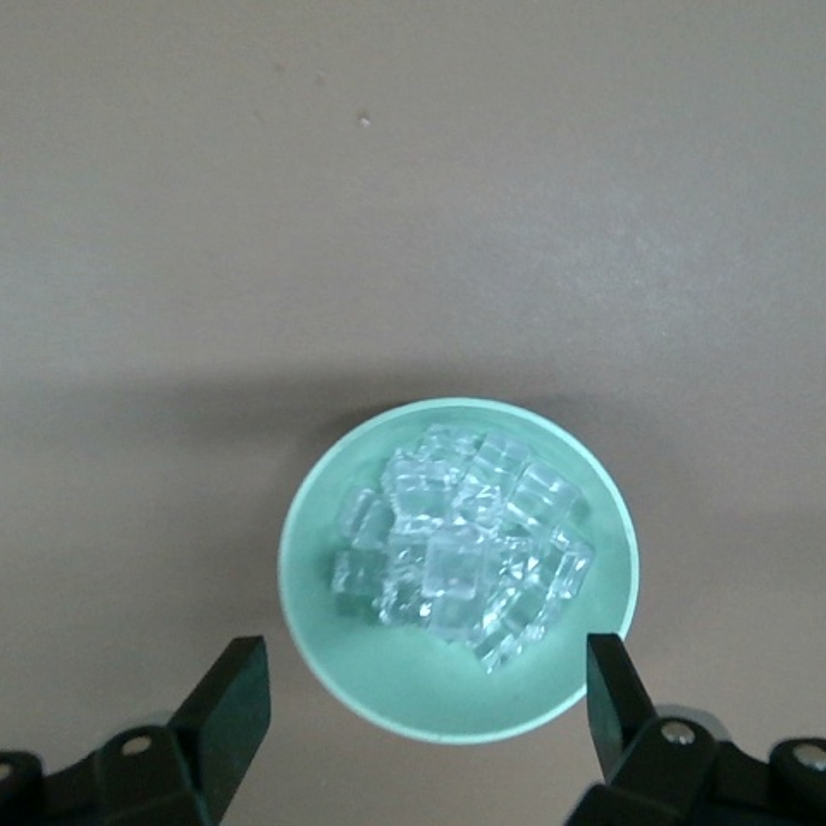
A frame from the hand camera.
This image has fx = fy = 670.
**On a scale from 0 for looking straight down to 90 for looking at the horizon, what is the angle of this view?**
9°.

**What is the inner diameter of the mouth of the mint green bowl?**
12.9 cm.

